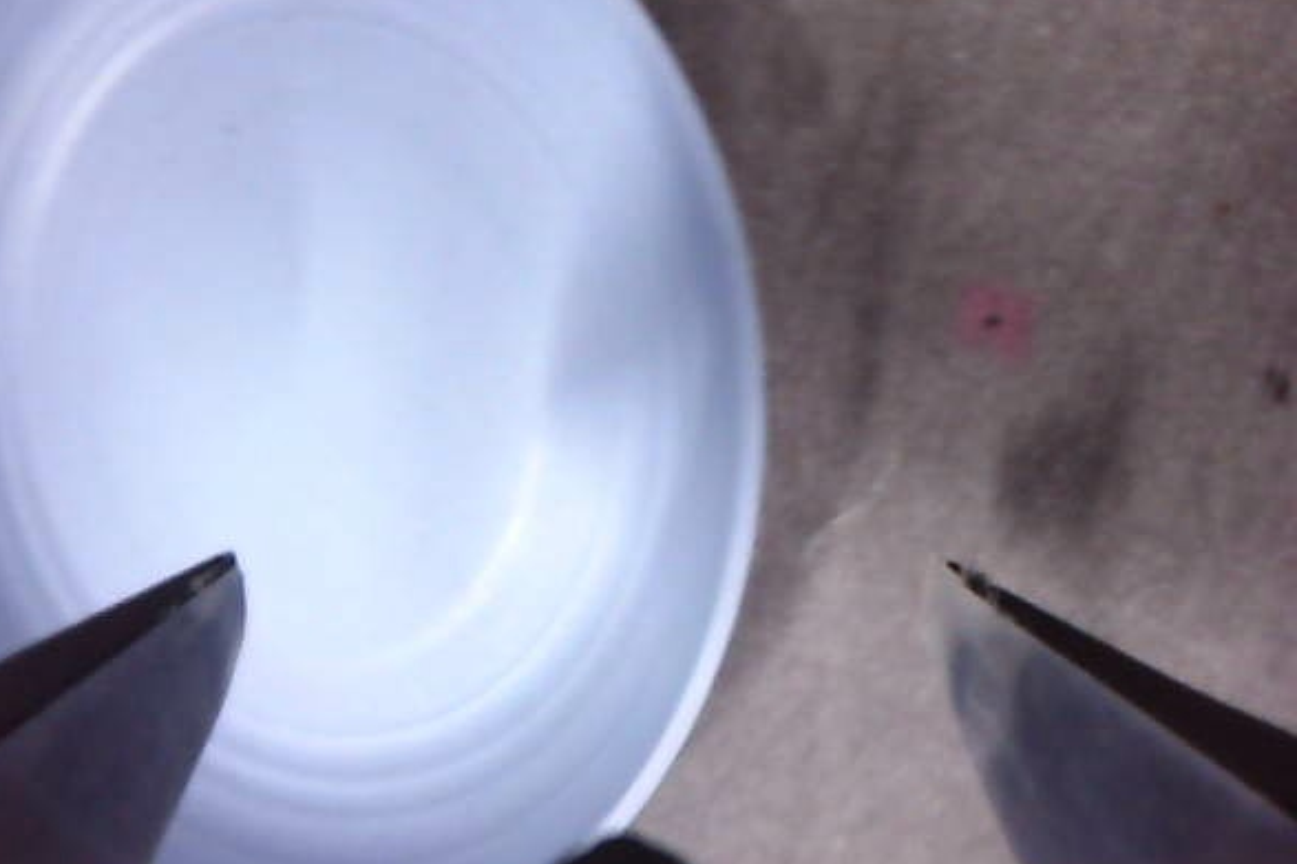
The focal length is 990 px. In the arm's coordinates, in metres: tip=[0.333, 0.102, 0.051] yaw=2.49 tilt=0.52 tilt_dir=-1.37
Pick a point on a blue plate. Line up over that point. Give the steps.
Blue plate: pixel (306, 372)
Going straight down, the gripper lands at: (698, 533)
Error right in the picture ~ -0.082 m
Error up in the picture ~ 0.025 m
Picture right, in the arm's axes = (cos(yaw), sin(yaw)) = (cos(2.49), sin(2.49)) = (-0.795, 0.606)
Picture up, in the arm's axes = (-sin(yaw), cos(yaw)) = (-0.606, -0.795)
Move = error right * picture right + error up * picture up = -0.082 * (-0.795, 0.606) + 0.025 * (-0.606, -0.795) = (0.050, -0.070) m
Goal = tip + move = (0.333, 0.102) + (0.050, -0.070) = (0.383, 0.032) m
Length of the move = sqrt(0.050**2 + (-0.070)**2) = 0.086 m
Lined up before the move (within 0.02 m)? 0.086 >= 0.02, so no
